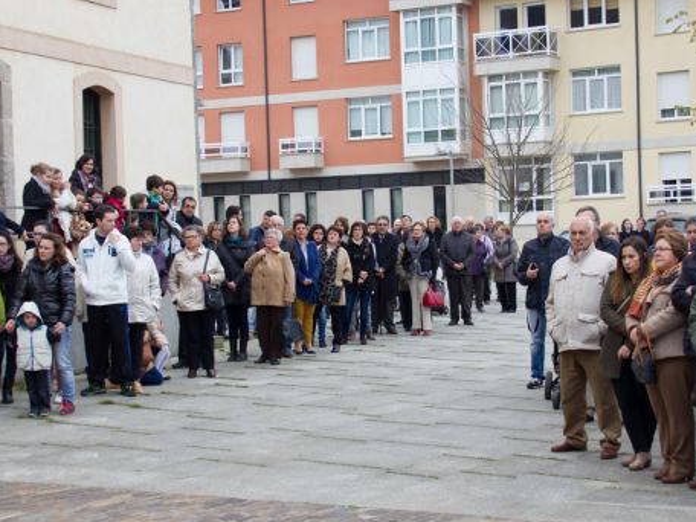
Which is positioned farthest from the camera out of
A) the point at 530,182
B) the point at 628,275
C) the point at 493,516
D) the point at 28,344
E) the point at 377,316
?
the point at 530,182

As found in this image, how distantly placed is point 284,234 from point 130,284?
4.71 metres

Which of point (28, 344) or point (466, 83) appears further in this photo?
point (466, 83)

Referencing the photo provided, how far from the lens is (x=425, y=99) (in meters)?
50.7

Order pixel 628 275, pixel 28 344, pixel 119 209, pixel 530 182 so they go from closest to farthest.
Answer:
pixel 628 275, pixel 28 344, pixel 119 209, pixel 530 182

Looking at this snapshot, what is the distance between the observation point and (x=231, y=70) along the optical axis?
54556 millimetres

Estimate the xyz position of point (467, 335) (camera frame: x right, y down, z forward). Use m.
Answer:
(2.06, 1.27, 21.45)

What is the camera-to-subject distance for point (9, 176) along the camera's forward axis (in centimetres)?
1838

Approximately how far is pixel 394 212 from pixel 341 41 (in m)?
7.57

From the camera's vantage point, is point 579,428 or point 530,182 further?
point 530,182

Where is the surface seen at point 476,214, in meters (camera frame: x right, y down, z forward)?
(5.14, -1.85, 49.72)

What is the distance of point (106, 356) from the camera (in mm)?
14522

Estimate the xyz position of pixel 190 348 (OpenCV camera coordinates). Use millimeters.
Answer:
(-2032, 1130, 16062)

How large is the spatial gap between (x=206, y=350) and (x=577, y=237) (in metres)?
6.90

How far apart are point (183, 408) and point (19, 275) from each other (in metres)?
2.53

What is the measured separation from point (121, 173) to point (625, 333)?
43.5 ft

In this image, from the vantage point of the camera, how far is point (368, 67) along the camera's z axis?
171 feet

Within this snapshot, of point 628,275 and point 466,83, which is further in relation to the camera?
point 466,83

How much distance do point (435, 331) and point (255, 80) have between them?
33537mm

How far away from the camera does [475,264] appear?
24092 mm

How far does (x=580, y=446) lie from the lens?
1052cm

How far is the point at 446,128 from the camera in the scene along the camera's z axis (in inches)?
1979

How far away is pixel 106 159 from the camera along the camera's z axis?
21.2 metres
